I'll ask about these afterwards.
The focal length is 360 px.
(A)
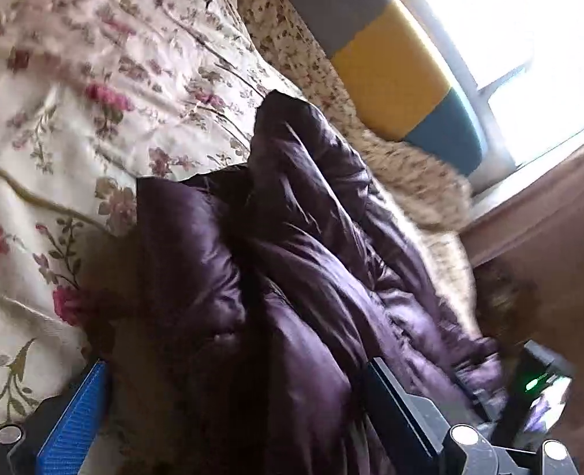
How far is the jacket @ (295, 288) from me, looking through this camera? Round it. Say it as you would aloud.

five inches

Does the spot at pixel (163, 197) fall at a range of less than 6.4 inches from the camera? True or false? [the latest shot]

true

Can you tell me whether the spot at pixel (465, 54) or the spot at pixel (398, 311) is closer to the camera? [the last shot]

the spot at pixel (398, 311)

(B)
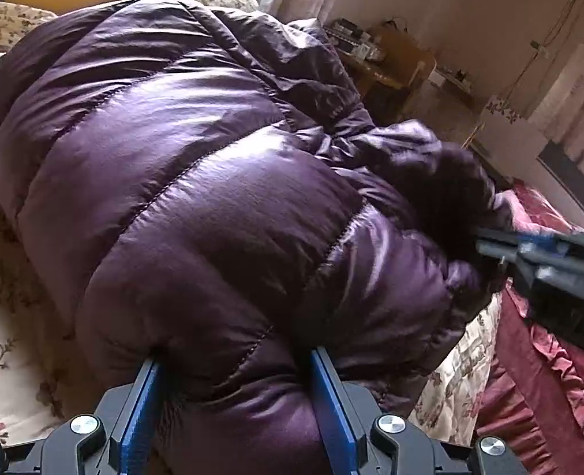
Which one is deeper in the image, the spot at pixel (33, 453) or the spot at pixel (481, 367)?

the spot at pixel (481, 367)

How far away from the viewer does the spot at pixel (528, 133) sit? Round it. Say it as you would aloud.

eighty-three inches

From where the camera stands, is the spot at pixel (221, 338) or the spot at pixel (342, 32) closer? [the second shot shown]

the spot at pixel (221, 338)

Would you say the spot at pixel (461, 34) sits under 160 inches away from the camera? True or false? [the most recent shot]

true

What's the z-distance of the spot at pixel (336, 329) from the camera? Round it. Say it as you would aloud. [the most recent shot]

five inches

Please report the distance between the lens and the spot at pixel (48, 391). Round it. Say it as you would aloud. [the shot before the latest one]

three inches

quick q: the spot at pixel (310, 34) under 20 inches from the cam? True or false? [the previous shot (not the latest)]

false

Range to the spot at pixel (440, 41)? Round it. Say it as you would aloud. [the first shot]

forty-nine inches

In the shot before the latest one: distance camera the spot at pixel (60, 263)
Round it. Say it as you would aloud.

four inches

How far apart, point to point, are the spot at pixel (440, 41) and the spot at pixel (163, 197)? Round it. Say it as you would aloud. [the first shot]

sixty inches

